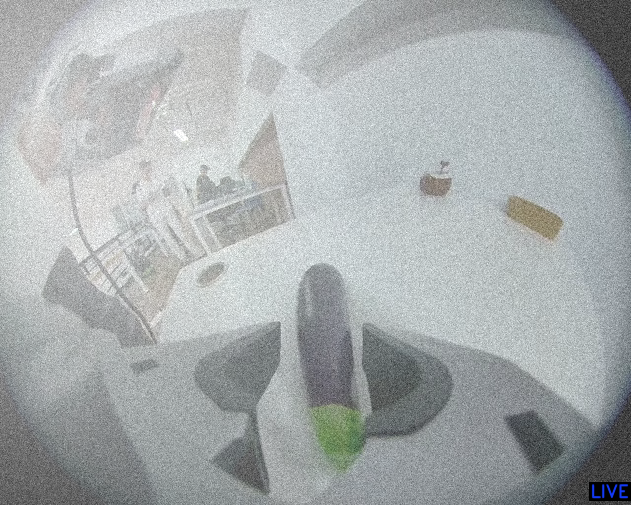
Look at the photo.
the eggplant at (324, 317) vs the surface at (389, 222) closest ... the eggplant at (324, 317)
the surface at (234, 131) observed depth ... 2840 millimeters
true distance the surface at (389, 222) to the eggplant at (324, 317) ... 257 millimeters
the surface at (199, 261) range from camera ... 292 millimeters
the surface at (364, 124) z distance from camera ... 594 millimeters
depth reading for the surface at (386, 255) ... 203 millimeters
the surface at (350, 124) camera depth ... 657 millimeters
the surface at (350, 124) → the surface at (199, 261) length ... 923 millimeters
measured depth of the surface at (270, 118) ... 1243 millimeters
